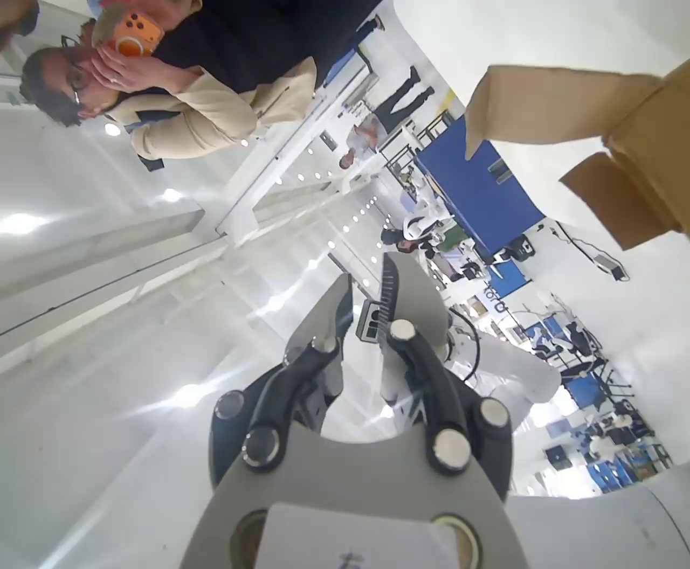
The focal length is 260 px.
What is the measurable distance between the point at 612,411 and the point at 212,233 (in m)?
6.911

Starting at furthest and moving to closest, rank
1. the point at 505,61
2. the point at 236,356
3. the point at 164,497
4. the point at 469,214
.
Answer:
the point at 236,356 → the point at 164,497 → the point at 469,214 → the point at 505,61

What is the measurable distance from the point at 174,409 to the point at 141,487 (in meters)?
0.806

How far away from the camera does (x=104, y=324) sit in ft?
9.911

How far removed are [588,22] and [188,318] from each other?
444.8 centimetres

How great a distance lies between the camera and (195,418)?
2.975 metres

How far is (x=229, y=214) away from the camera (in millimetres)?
4451

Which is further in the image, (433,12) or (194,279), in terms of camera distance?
(194,279)

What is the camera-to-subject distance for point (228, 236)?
4589 mm

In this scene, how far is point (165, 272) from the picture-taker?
140.13 inches

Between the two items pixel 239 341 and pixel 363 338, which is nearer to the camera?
pixel 363 338

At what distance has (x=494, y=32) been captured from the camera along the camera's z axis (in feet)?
1.066

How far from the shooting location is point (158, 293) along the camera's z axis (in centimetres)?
360.6

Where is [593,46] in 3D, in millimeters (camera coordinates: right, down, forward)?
(208, -199, 214)

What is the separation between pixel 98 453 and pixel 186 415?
0.902 metres

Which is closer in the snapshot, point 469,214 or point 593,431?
point 469,214

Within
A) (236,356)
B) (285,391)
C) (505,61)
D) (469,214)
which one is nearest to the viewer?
(285,391)

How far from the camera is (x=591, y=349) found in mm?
3648

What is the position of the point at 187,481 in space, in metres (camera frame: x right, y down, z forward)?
(-1.890, 2.331, 2.581)

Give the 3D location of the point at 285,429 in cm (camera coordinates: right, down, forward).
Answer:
(-1.8, 3.9, 6.2)

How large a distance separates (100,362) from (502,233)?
4263mm

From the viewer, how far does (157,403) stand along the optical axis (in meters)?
2.859

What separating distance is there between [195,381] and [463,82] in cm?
401.0
